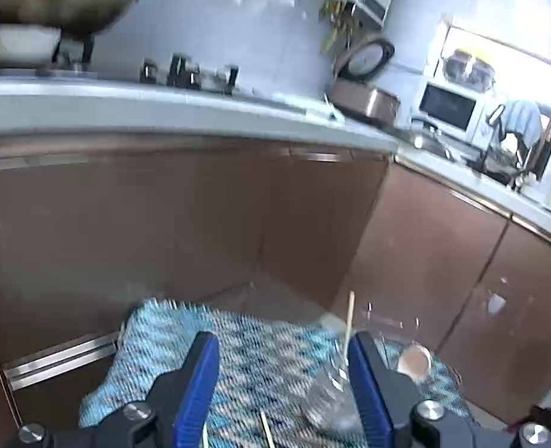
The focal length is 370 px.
the small table at pixel (164, 326) range from camera	55.2 centimeters
the surface at (402, 263) range from camera	121.9 centimeters
the surface at (381, 284) range from camera	127.9 centimeters
